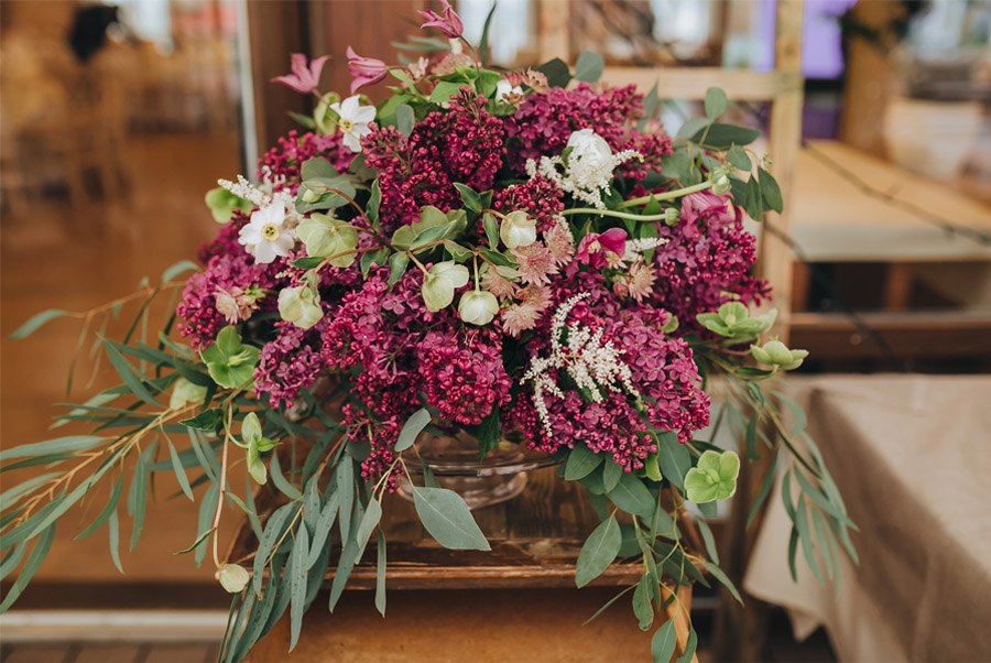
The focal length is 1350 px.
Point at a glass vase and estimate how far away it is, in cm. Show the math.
Location: (470, 467)
Opposite edges: (403, 459), (556, 463)
Span in pixels = √((556 − 403)² + (463 − 459)²) = 153 px
True span ≈ 17.8 cm
Distance from the camera = focal length × true span ÷ span in pixels = 1350 × 17.8 ÷ 153 = 157.1 cm
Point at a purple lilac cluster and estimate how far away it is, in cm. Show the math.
Location: (585, 113)
Opposite edges: (505, 122), (668, 138)
Span in pixels = √((668 − 505)² + (138 − 122)²) = 164 px
True span ≈ 17.7 cm
Distance from the camera = focal length × true span ÷ span in pixels = 1350 × 17.7 ÷ 164 = 145.7 cm
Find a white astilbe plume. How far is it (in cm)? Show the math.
Location: (577, 363)
Opposite edges: (533, 391), (611, 344)
Span in pixels = √((611 − 533)² + (391 − 344)²) = 91 px
True span ≈ 9.2 cm
Distance from the camera = focal length × true span ÷ span in pixels = 1350 × 9.2 ÷ 91 = 136.5 cm
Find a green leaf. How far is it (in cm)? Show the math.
Location: (297, 584)
Opposite edges: (292, 650), (301, 522)
Span in pixels = √((301 − 292)² + (650 − 522)²) = 128 px
True span ≈ 13.0 cm
Distance from the camera = focal length × true span ÷ span in pixels = 1350 × 13.0 ÷ 128 = 137.1 cm
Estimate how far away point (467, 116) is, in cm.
138.3
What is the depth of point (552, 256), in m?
1.373
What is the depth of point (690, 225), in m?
1.465
